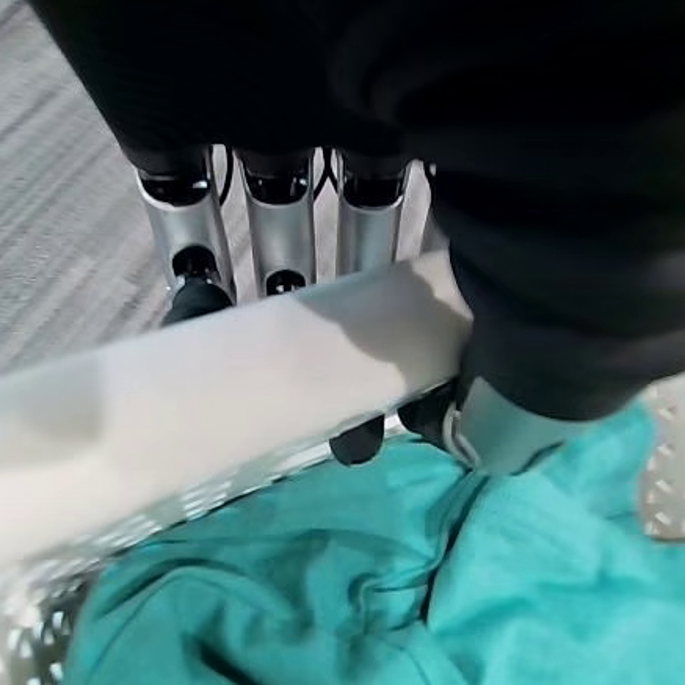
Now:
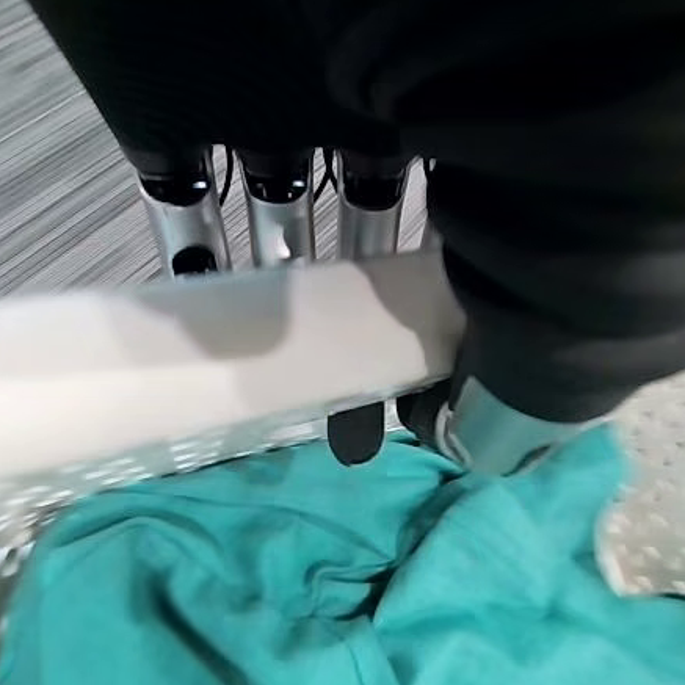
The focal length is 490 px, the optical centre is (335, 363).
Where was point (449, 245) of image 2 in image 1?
on the gripper
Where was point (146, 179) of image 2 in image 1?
on the gripper
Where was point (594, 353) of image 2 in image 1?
on the gripper
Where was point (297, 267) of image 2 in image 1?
moved
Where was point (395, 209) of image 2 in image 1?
on the gripper
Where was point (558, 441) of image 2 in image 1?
on the gripper
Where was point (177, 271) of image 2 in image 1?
on the gripper
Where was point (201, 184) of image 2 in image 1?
on the gripper
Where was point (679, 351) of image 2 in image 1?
on the gripper
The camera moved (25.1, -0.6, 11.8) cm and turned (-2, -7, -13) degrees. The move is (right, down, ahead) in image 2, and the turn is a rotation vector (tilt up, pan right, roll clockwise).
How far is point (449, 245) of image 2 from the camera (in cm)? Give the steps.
Match in image 1: it moves with the camera, so can't triangulate
Depth by eye: about 6.4 cm
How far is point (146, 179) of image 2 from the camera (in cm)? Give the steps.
Match in image 1: it moves with the camera, so can't triangulate
Depth by eye: about 10.4 cm
